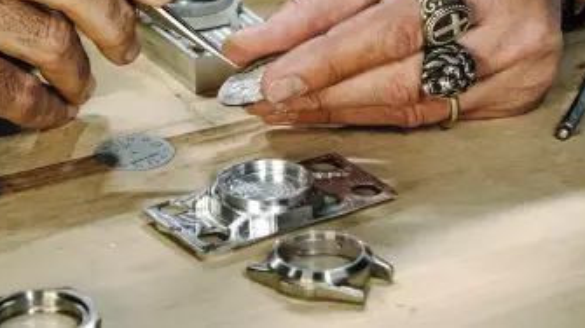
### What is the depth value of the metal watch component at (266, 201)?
Depth: 29.2 in.

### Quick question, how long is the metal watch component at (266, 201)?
3.2 in.

